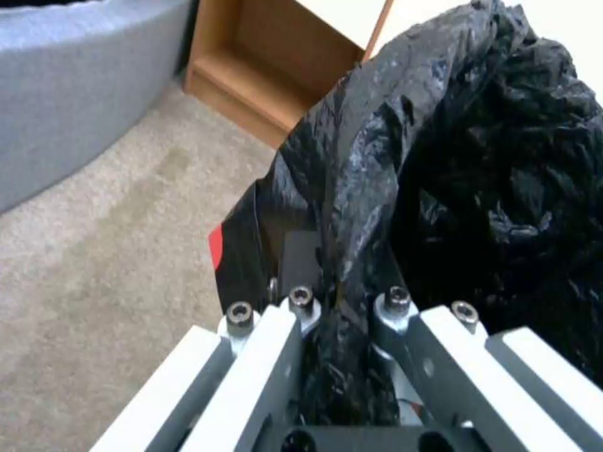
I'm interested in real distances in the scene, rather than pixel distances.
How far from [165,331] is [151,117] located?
16.10 inches

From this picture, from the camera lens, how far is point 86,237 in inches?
17.19

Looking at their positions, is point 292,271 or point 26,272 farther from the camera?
point 26,272

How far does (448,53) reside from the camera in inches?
5.11

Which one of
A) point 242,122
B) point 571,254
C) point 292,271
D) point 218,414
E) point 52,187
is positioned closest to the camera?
point 218,414

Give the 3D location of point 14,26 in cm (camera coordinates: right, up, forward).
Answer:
(-30.7, 15.9, 32.5)

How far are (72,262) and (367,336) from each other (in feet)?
1.477

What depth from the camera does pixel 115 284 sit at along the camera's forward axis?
1.365 ft

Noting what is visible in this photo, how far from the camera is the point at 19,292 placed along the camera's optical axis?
35.8 cm

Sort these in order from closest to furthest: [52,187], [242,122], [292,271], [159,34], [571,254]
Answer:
1. [292,271]
2. [571,254]
3. [52,187]
4. [159,34]
5. [242,122]

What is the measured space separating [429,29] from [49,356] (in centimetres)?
42.8

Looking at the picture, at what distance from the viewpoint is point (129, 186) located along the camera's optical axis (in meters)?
0.527

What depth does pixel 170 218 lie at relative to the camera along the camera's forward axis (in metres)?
0.529

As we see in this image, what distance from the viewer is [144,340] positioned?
391 millimetres

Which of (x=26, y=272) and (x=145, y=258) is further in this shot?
(x=145, y=258)

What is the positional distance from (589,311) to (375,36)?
61.0 cm

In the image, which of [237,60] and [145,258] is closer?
[145,258]

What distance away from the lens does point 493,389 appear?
0.064 m

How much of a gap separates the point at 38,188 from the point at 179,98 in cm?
39.2

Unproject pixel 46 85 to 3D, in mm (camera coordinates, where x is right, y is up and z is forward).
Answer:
(-312, 128, 370)

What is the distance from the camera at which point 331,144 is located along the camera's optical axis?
0.130 meters

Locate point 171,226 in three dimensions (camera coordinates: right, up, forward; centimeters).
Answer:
(-22.1, -0.1, 52.1)

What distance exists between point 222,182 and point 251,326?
0.584 meters
